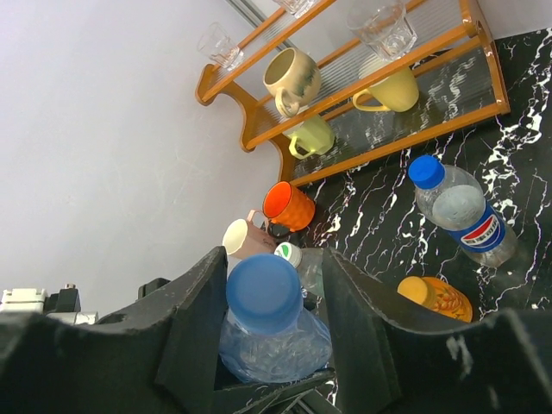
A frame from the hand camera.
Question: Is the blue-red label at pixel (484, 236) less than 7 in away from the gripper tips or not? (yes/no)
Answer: no

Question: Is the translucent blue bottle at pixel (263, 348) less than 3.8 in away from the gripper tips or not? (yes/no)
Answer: yes

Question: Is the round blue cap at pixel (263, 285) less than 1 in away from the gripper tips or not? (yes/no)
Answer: yes

